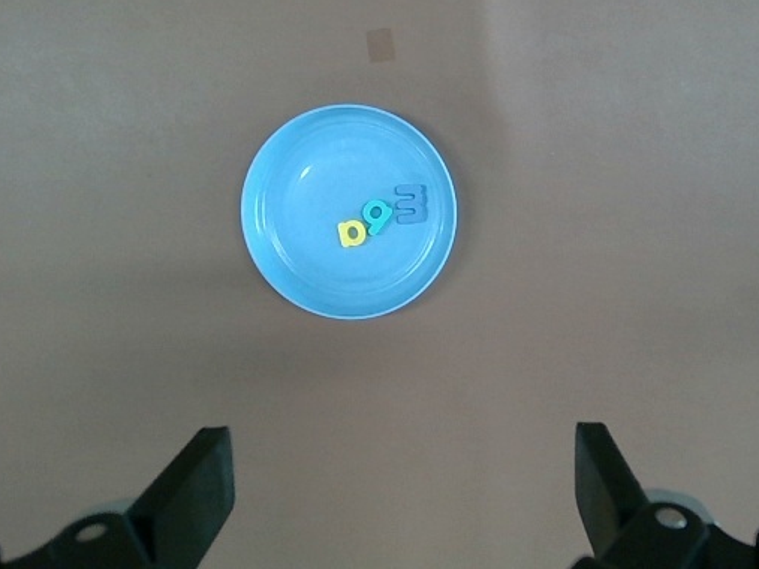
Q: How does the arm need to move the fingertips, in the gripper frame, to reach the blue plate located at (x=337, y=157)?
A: The blue plate is 90 millimeters left, 83 millimeters up and 390 millimeters forward.
